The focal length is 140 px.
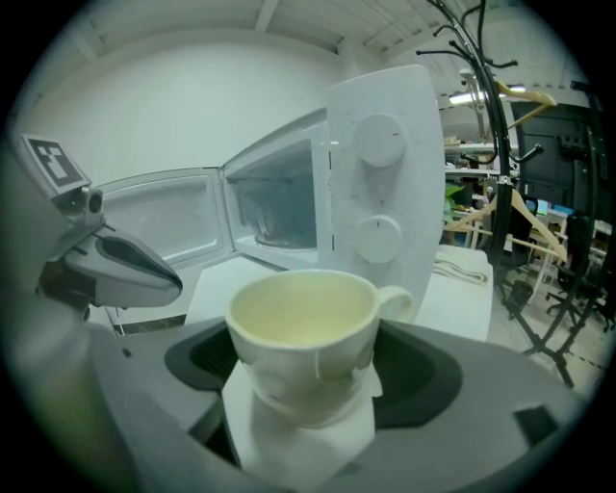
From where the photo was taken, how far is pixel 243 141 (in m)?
0.782

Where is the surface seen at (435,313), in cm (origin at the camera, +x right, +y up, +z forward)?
(17.4, -9.2, 14.8)

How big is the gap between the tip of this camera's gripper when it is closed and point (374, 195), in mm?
113

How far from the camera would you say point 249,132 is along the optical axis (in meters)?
0.795

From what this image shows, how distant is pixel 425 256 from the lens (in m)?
0.097

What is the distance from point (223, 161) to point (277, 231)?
29.06 inches

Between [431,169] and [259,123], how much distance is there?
1172 millimetres

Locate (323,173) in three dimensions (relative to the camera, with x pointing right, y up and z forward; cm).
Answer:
(2.1, 8.8, 16.7)

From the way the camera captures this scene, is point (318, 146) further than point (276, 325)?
Yes

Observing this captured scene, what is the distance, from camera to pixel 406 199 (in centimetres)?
9.5

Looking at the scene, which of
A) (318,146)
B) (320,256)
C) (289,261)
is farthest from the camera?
(289,261)

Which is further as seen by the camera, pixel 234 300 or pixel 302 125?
pixel 302 125

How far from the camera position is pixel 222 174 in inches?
12.82

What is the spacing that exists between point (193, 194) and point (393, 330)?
0.427m

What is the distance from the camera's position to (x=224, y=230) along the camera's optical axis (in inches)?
14.28

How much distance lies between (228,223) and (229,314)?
0.368m

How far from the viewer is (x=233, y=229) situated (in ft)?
1.233

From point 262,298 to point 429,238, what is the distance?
0.131 meters

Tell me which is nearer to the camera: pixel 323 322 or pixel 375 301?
pixel 375 301

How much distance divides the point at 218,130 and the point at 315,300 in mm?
1074

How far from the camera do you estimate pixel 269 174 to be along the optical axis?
1.346 feet

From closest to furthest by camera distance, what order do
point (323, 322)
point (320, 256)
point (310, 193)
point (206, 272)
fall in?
point (323, 322)
point (320, 256)
point (206, 272)
point (310, 193)

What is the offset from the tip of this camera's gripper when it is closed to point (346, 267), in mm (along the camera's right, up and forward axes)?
(48, 30, 43)

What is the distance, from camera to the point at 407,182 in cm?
9.1

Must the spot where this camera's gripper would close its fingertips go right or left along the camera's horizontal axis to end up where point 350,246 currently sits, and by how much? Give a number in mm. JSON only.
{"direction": "right", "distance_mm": 50}

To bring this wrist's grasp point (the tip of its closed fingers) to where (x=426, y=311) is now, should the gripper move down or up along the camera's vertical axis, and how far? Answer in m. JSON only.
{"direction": "down", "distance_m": 0.037}

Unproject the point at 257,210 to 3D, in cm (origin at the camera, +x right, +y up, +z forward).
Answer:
(-15.9, 11.2, 44.6)
